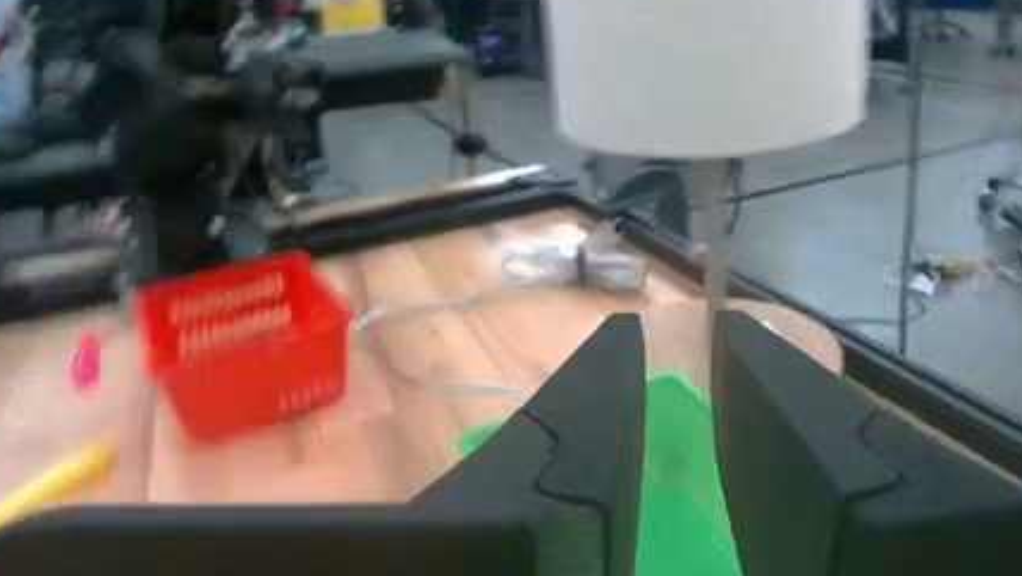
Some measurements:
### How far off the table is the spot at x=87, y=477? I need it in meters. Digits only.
0.000

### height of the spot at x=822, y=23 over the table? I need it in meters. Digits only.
0.227

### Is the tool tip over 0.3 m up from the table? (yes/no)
No.

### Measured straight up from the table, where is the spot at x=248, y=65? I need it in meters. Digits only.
0.199

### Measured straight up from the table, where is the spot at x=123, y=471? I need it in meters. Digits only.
0.000

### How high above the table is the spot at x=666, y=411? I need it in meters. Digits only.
0.049

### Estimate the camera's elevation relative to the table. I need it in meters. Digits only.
0.267

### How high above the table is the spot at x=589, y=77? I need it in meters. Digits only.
0.207

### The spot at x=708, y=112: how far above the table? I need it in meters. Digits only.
0.193

